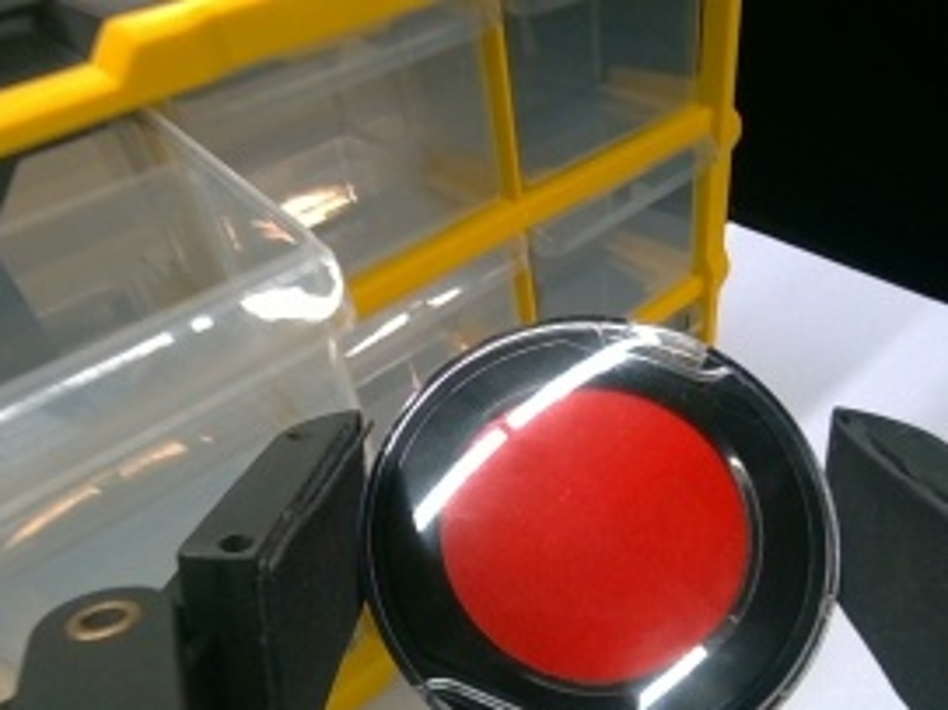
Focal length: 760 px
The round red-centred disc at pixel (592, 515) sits 3 in from the camera.
